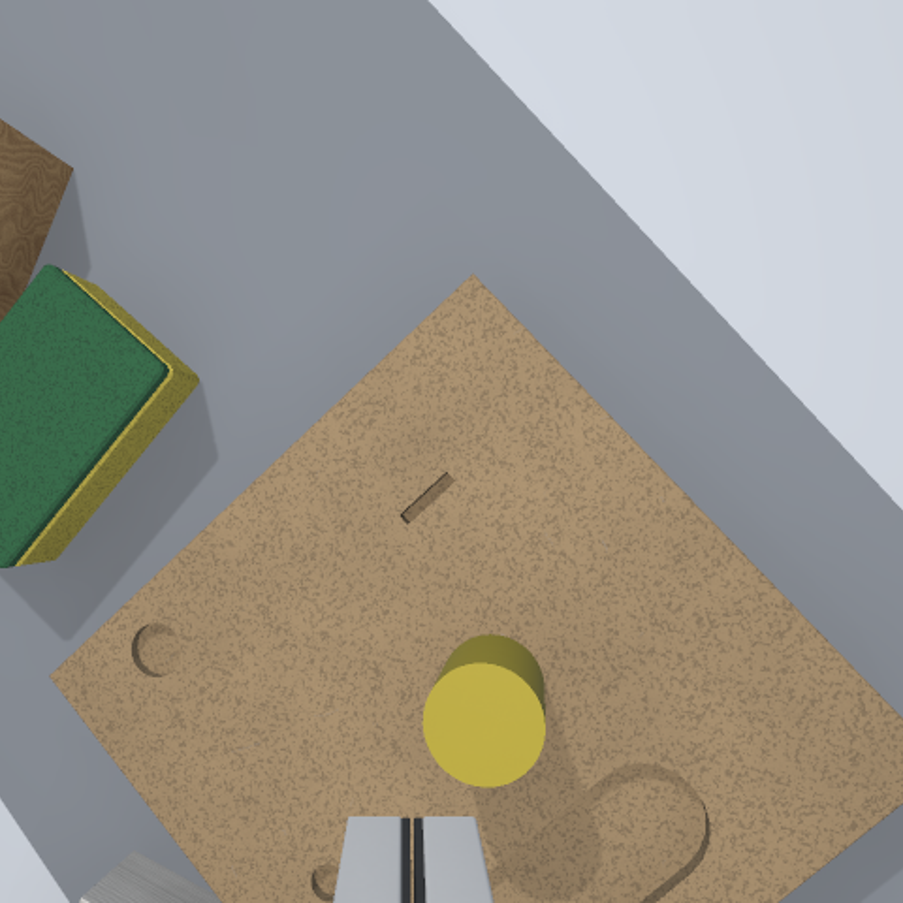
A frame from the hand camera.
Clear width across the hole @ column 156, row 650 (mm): 18
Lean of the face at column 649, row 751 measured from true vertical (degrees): 90
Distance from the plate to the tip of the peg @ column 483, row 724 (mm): 39
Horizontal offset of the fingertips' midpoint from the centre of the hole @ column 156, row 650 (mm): 104
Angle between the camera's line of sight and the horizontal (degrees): 83
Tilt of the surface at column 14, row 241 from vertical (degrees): 0
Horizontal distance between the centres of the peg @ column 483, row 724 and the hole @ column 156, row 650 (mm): 111
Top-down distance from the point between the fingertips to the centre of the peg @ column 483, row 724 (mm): 7
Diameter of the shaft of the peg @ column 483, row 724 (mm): 31
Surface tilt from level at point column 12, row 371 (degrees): 0
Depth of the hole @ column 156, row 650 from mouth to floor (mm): 4
